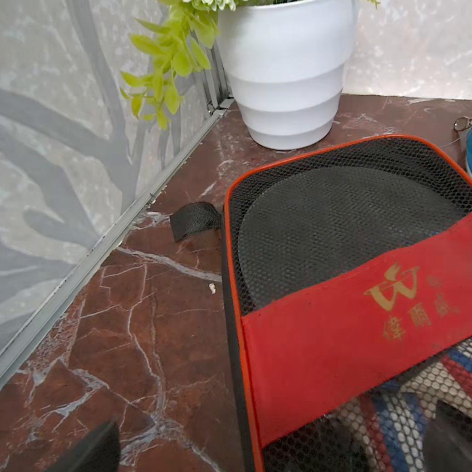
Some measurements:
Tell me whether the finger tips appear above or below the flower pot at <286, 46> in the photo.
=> below
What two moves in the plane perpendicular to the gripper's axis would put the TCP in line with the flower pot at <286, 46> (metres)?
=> 0.012 to the right and 0.122 up
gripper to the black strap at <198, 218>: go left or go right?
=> left
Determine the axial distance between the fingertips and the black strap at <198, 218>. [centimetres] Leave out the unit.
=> 16.1
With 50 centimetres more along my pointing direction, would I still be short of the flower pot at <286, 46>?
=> no
